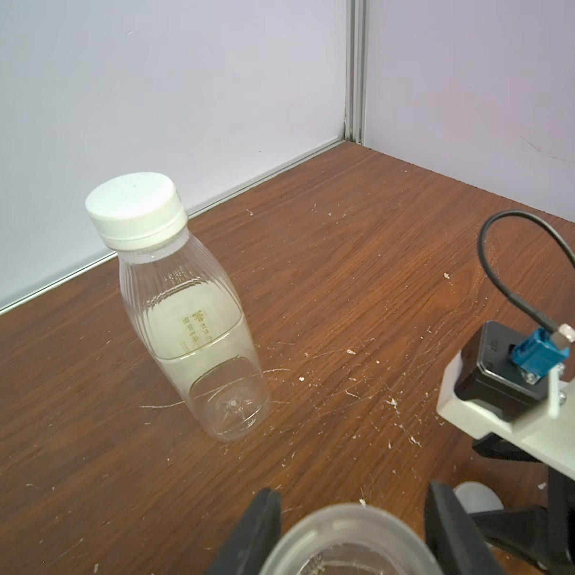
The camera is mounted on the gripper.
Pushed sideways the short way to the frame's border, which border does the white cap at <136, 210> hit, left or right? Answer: left
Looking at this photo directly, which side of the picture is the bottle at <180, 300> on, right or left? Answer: left
